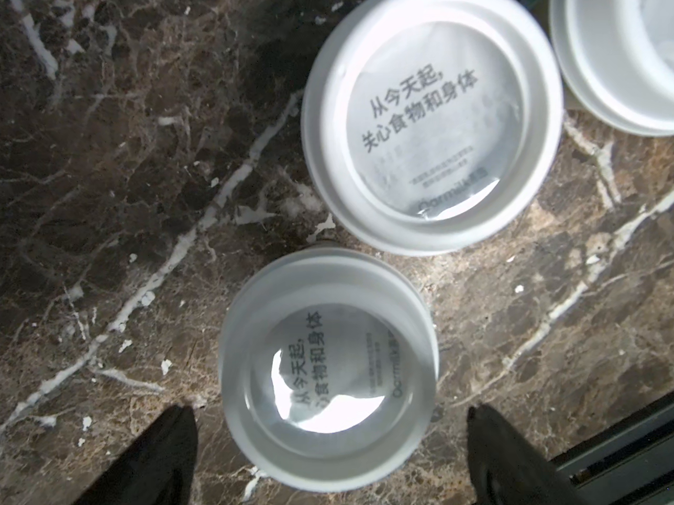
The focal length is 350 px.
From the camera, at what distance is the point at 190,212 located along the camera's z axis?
0.551 feet

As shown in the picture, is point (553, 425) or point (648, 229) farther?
point (553, 425)

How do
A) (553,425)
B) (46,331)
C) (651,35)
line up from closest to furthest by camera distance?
(651,35)
(46,331)
(553,425)

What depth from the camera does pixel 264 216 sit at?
170 millimetres

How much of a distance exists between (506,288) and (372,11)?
5.89 inches

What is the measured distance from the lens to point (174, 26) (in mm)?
147

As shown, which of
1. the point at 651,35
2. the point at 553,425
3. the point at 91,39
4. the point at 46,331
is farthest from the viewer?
the point at 553,425

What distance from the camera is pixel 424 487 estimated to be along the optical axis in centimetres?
21.5

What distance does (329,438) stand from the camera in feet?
0.389

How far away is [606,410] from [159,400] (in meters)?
0.245

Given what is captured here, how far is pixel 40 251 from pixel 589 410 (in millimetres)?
300

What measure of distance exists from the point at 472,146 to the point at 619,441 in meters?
0.209

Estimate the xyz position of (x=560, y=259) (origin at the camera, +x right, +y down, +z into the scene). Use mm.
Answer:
(114, 3, 183)

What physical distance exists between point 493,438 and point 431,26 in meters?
0.096

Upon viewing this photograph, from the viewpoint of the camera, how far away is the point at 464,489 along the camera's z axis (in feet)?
0.712

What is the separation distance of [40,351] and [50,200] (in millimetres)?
75

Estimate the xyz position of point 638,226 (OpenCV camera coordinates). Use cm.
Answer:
(15.3, -1.3, 18.1)

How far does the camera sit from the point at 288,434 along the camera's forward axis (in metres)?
0.115

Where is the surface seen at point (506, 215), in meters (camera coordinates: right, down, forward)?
(0.045, -0.010, 0.095)

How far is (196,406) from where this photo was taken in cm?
19.5

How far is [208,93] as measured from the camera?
0.155 metres

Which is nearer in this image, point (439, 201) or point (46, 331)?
point (439, 201)

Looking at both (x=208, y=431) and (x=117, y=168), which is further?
(x=208, y=431)
